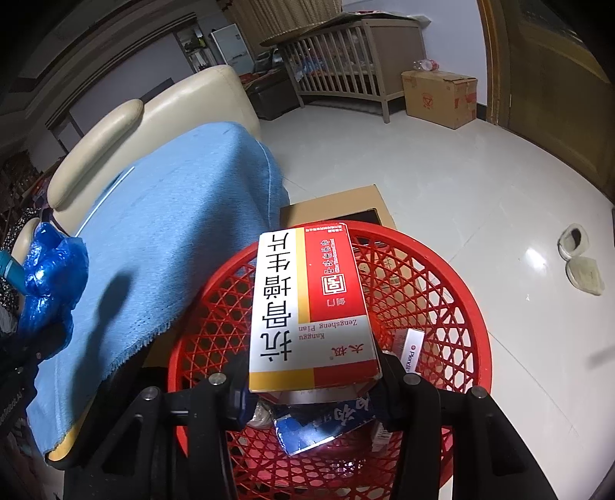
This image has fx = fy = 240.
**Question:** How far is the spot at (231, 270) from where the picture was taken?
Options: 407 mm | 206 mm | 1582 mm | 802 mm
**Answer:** 206 mm

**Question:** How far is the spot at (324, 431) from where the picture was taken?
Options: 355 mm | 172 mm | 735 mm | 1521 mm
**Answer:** 172 mm

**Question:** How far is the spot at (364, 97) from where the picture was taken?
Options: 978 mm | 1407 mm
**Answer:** 1407 mm

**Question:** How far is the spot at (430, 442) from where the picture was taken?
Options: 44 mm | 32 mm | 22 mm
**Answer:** 44 mm

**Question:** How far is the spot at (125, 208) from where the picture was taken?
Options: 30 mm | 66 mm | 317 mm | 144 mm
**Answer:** 317 mm

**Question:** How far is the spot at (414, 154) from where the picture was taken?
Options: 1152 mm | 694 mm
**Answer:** 1152 mm

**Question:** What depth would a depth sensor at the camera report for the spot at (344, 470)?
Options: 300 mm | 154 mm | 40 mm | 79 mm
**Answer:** 154 mm

